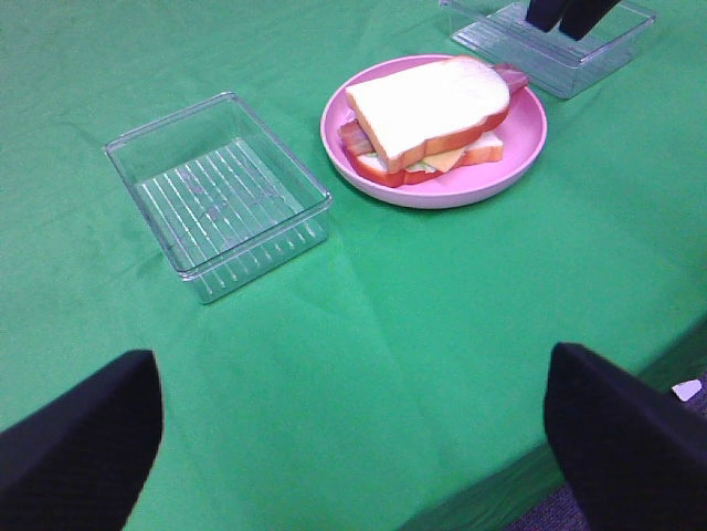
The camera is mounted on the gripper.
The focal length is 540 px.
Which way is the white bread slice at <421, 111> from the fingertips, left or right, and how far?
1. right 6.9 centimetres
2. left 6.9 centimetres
1. right 6.9 centimetres
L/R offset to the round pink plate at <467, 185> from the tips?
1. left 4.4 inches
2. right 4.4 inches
2. right 4.4 inches
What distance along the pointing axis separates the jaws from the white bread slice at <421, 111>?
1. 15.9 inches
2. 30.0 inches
1. 15.9 inches
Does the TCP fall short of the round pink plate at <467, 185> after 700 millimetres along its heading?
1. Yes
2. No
2. No
